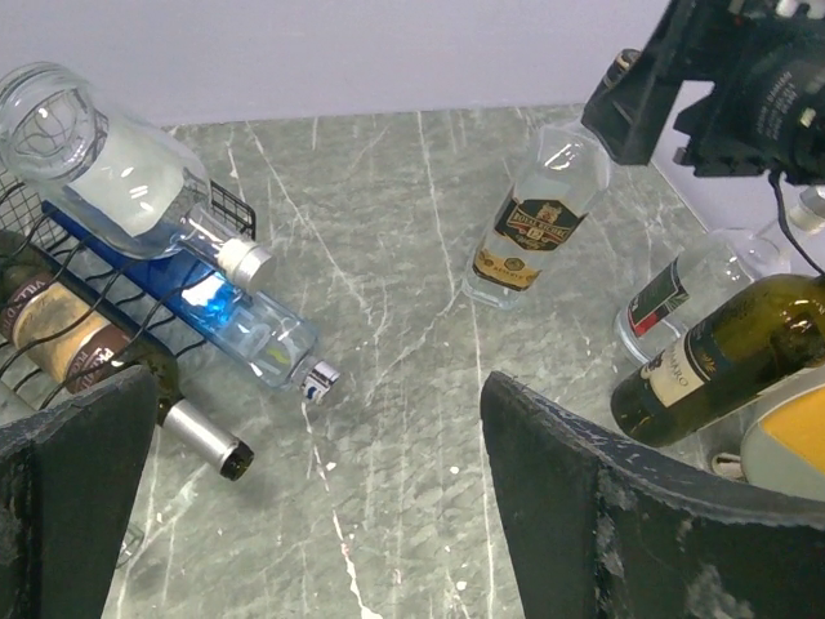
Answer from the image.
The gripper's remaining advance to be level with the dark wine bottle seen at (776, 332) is 7 inches.
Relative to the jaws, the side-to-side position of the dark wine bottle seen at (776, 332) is 13 inches right.
